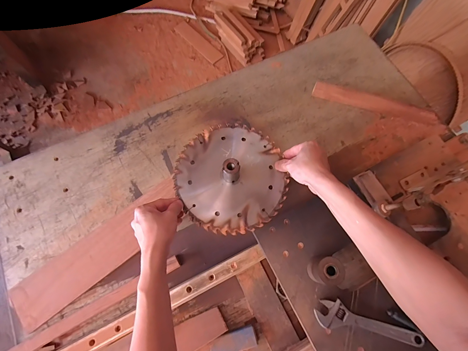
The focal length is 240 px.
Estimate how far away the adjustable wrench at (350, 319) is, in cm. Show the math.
Edges: (315, 317), (422, 335)
Real size across the line of sight ≈ 20.0 cm
Size in the image = √((422 − 315)² + (335 − 317)²) = 109 px
Distance = focal length × real size ÷ size in the image = 240 × 20.0 ÷ 109 = 44.0 cm
